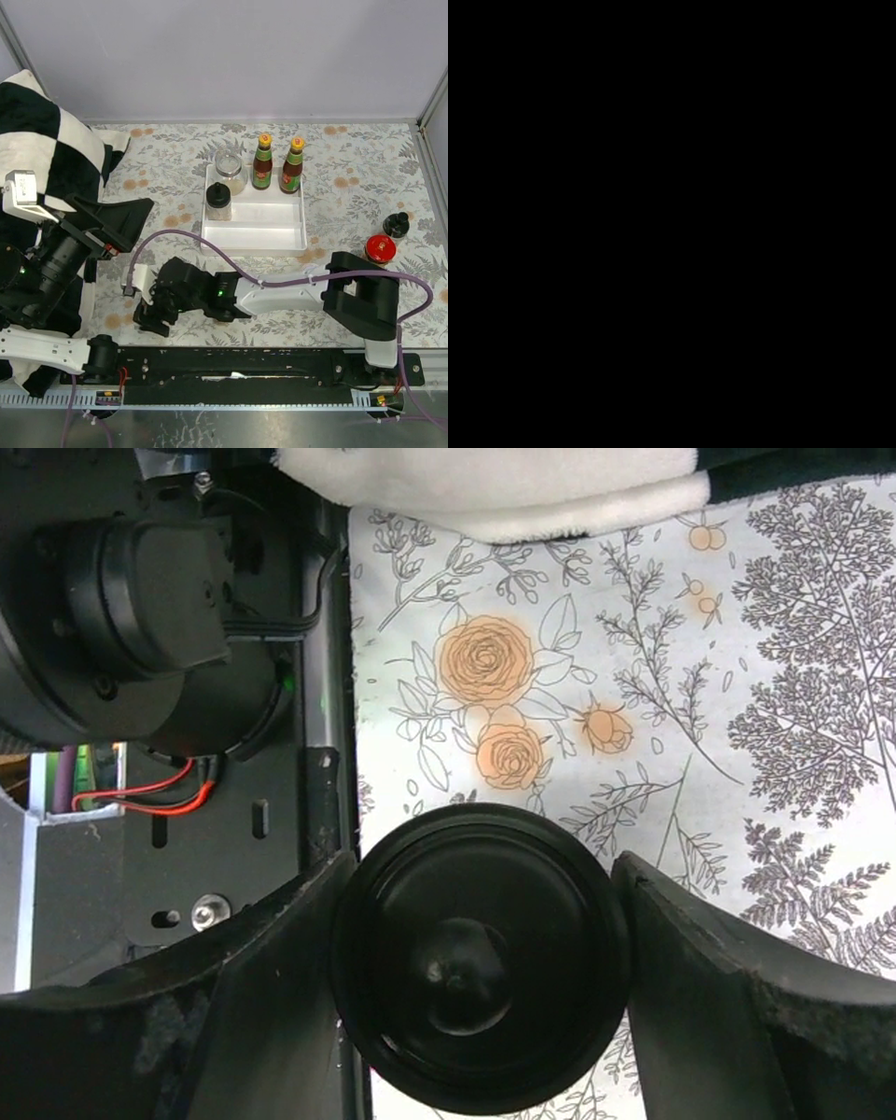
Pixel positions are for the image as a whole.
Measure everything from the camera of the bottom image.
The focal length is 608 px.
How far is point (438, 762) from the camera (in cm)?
24.0
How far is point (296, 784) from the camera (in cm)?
23.4
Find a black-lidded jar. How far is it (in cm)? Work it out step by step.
Pixel: (480, 959)
Endpoints: (332, 959), (628, 959)
Size in pixels = 628 - 332 = 296 px
Real size ≈ 5.8 cm
Distance = focal length · real size / size in pixels = 608 · 5.8 / 296 = 11.9 cm
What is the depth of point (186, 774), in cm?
23.4
